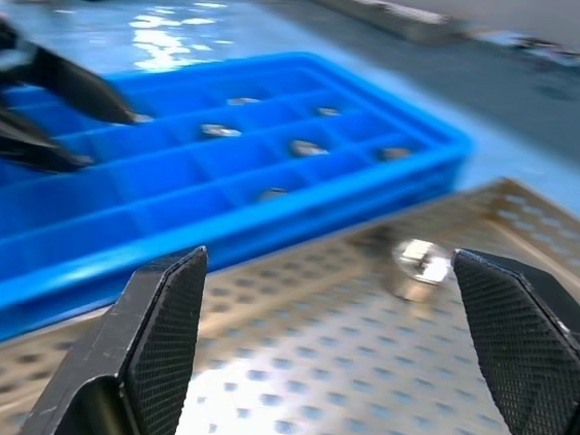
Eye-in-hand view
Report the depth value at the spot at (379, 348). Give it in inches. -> 8.7
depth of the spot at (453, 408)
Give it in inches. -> 7.8
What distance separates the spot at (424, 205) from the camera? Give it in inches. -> 10.5
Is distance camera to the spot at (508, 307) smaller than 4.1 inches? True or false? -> true
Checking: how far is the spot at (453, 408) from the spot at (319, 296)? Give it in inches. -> 3.6
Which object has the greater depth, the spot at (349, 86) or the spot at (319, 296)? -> spot at (349, 86)
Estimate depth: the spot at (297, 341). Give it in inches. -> 8.7
